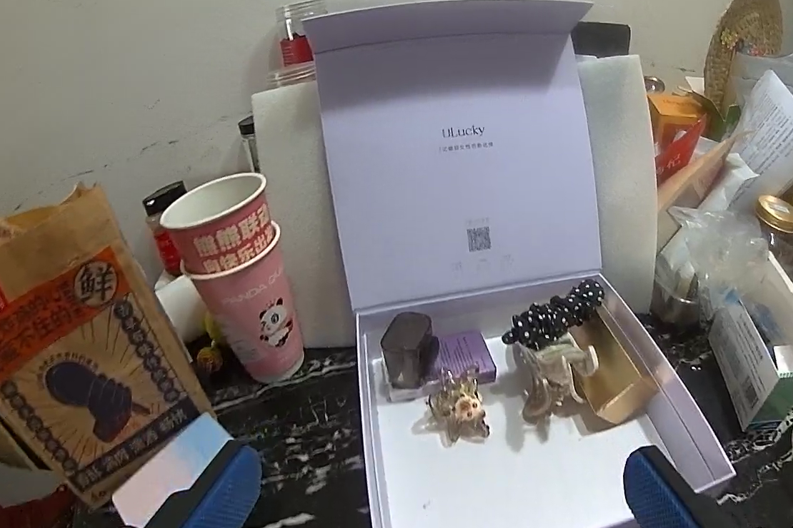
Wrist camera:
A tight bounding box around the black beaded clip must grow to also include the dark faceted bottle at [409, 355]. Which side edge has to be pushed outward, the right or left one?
Left
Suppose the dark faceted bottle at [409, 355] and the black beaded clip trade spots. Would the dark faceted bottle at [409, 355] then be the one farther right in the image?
Yes
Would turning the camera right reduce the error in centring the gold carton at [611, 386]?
Yes
